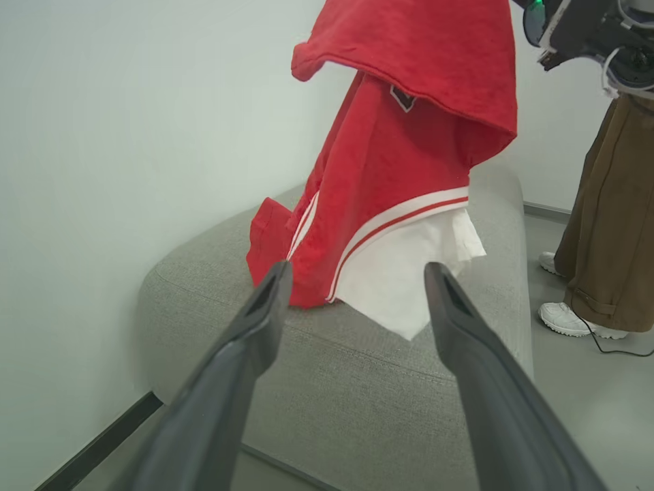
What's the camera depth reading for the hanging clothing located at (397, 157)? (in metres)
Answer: 0.267
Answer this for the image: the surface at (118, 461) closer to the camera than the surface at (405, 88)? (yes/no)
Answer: no
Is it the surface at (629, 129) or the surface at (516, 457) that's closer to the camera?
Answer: surface at (516, 457)
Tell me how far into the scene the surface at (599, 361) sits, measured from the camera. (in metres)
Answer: 0.779
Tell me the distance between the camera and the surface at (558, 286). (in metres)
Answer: 1.058
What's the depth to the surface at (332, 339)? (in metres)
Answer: 0.378
